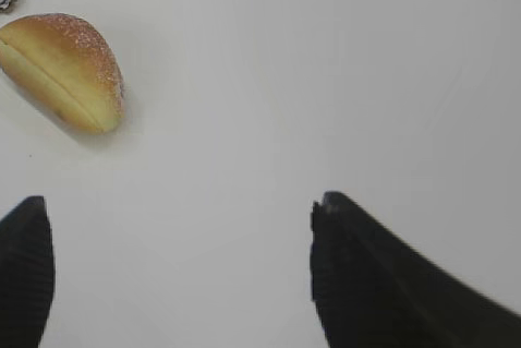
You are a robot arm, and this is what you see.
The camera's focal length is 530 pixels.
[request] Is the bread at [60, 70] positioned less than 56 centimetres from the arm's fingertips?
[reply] yep
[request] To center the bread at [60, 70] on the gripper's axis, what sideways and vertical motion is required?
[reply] 7.7 centimetres left; 5.9 centimetres down
